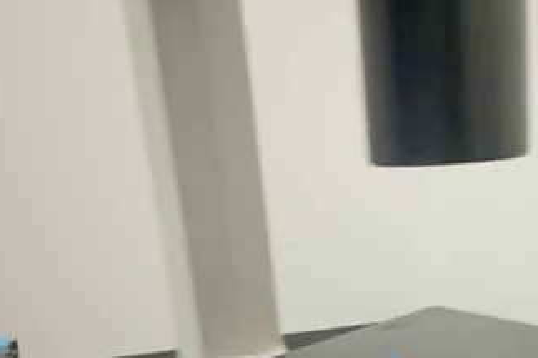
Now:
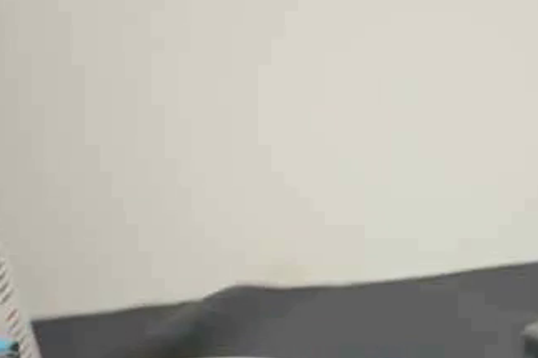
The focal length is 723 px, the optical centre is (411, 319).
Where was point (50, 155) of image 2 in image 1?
out of view
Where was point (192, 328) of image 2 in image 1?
out of view
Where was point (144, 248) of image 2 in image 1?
out of view
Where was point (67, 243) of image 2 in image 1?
out of view
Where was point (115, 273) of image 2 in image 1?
out of view
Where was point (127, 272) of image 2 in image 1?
out of view
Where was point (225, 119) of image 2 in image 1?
out of view
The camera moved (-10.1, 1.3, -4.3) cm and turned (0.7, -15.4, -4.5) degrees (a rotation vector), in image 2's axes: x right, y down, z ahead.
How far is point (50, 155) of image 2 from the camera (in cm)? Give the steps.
Same point in image 1: out of view, so can't triangulate
Estimated depth ~ 87.7 cm
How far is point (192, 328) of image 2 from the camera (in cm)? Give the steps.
Same point in image 1: out of view, so can't triangulate
Estimated depth ~ 75.3 cm
